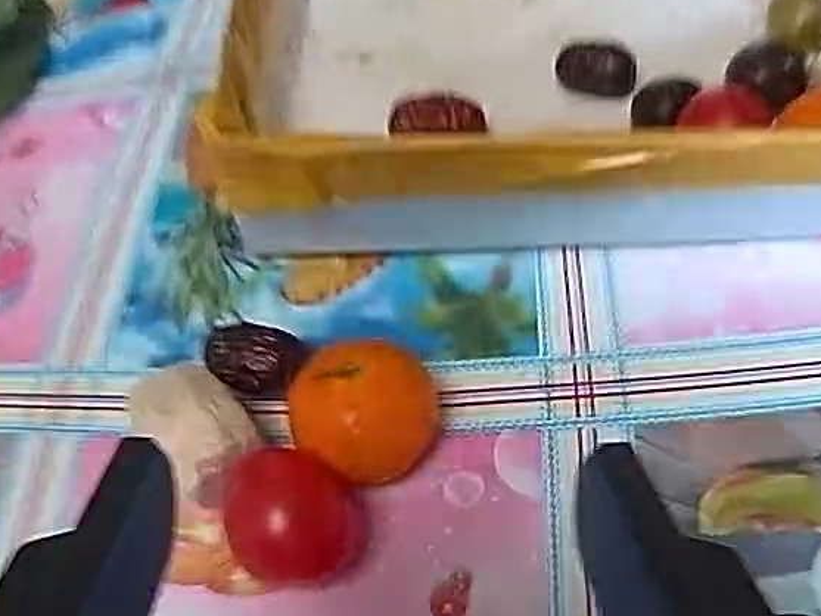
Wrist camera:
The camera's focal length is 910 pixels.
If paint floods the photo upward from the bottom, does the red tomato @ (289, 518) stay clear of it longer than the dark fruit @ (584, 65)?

no

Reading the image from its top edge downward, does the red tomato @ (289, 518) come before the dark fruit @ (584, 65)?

no

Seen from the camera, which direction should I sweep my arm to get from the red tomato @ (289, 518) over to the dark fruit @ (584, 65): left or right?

right

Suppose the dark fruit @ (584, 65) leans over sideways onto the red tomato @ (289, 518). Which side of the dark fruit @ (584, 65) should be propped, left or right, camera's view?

left

